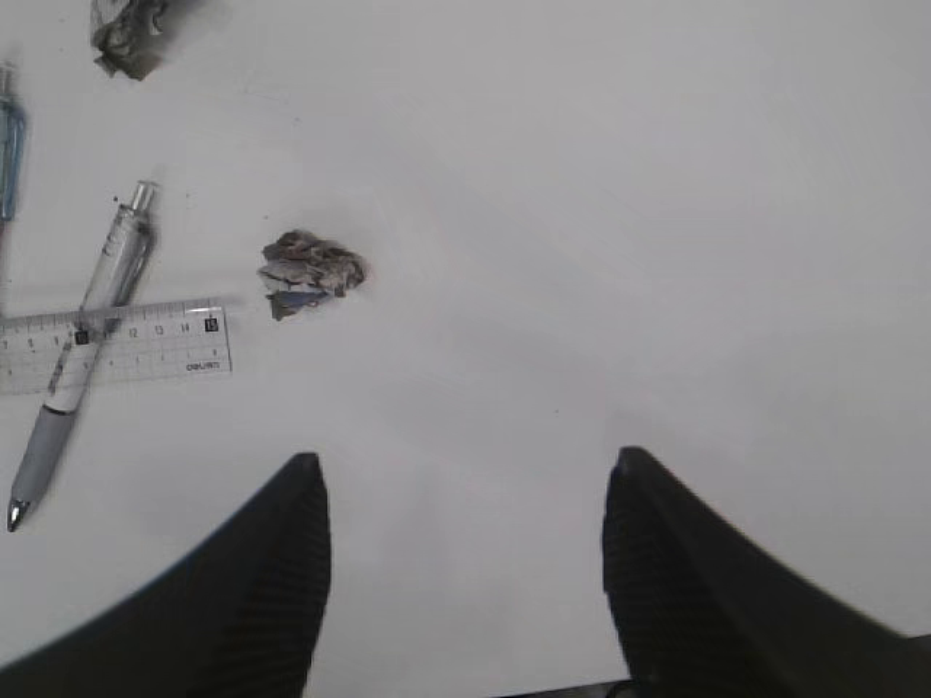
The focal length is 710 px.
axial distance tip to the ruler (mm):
152
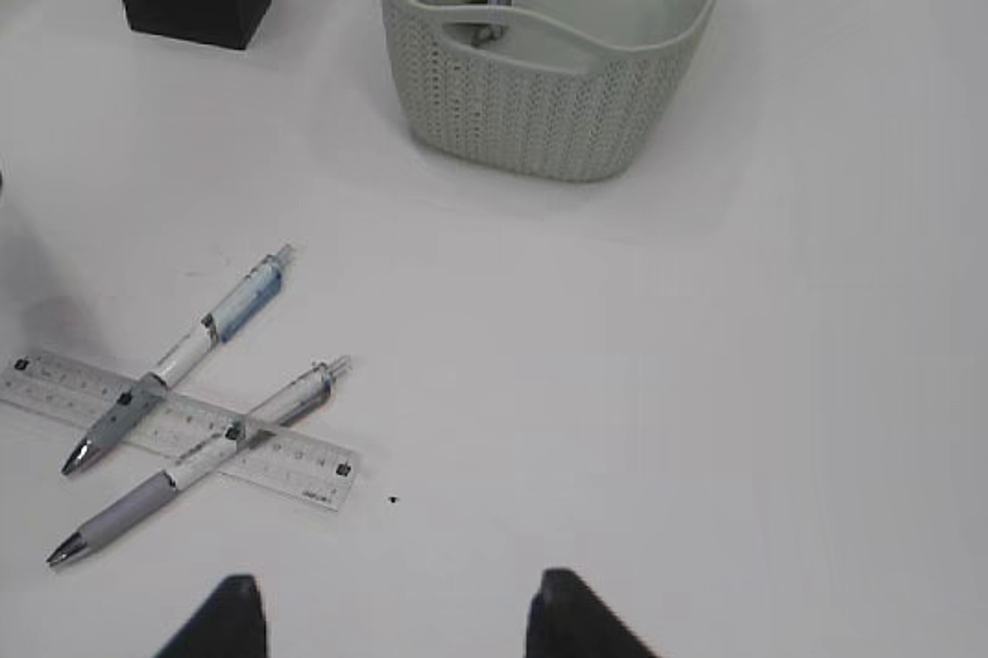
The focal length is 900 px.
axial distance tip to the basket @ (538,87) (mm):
334
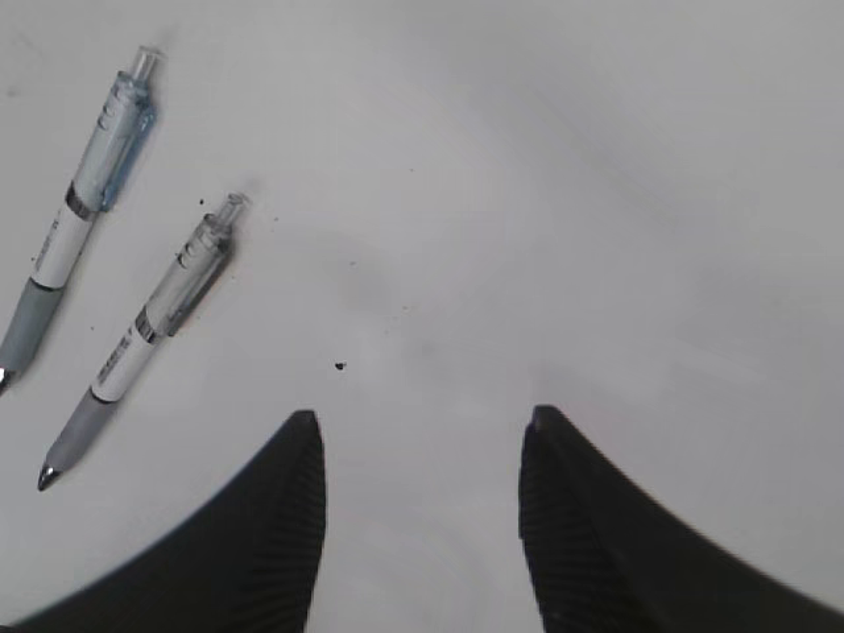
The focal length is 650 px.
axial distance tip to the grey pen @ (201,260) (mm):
115
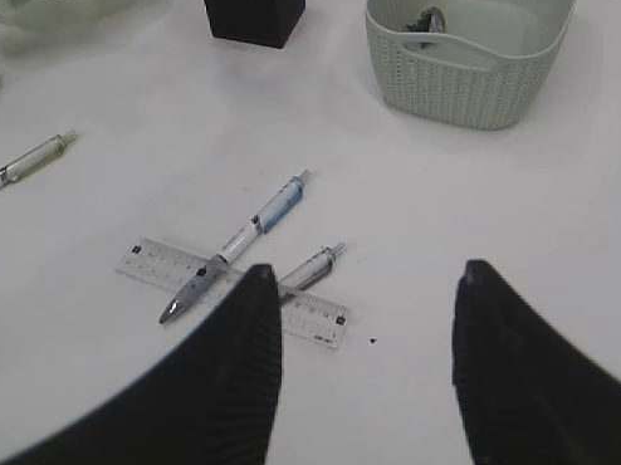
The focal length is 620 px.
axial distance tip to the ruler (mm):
218
